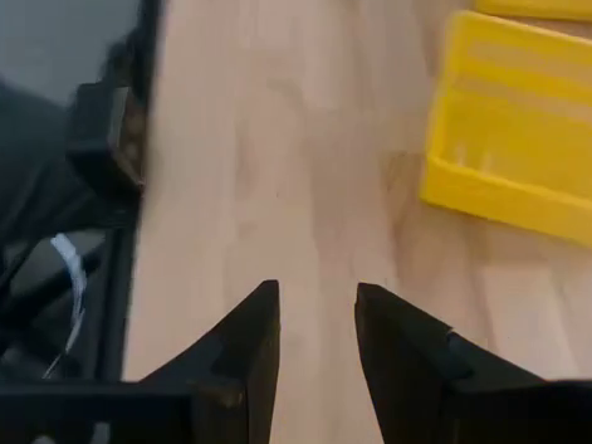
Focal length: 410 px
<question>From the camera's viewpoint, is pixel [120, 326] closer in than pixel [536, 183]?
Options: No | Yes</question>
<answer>Yes</answer>
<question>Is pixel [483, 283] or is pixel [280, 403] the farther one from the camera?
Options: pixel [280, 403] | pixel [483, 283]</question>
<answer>pixel [483, 283]</answer>
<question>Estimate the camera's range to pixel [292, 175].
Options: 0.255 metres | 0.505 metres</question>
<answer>0.255 metres</answer>
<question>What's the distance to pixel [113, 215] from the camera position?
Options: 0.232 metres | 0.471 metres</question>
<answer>0.232 metres</answer>
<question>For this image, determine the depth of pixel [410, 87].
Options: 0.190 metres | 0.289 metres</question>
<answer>0.289 metres</answer>
